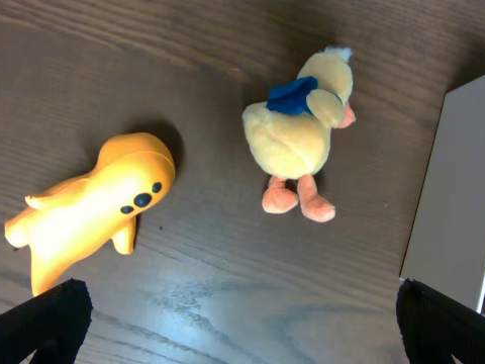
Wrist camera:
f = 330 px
> Looking from the camera, on which side of the plush duck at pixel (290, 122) would you find the orange toy, left or right?
Left.
> Tearing strips off a print of this image starting at its bottom, which of the orange toy or the plush duck is torn away first?
The orange toy.
> After mirroring the image top-to-bottom, which would appear higher, the orange toy or the plush duck?
The orange toy.
> Which side of the orange toy is the inner side, facing the plush duck, in the image, left or right?
Right.
